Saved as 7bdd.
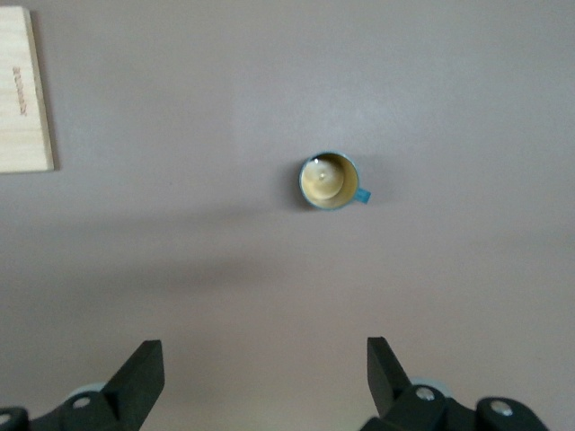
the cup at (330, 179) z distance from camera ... 22.4 inches.
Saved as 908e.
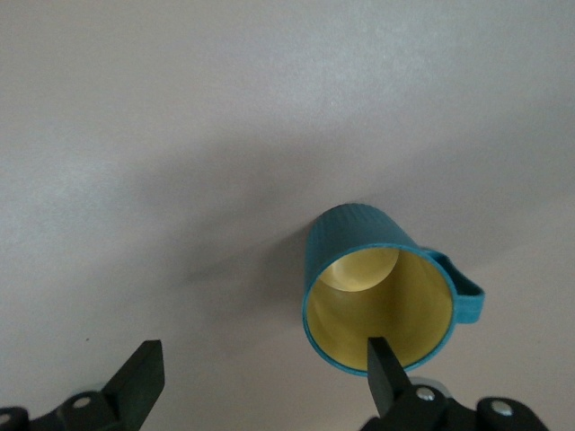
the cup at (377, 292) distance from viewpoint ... 10.8 inches.
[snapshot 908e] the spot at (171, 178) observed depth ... 10.4 inches.
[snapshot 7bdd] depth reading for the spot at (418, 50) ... 21.2 inches.
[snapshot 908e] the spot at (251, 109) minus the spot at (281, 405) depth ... -2.8 inches.
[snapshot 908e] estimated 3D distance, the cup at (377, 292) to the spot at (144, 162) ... 8.1 inches.
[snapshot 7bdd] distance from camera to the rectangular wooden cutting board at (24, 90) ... 20.4 inches.
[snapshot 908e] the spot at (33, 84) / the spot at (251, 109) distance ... 6.3 inches.
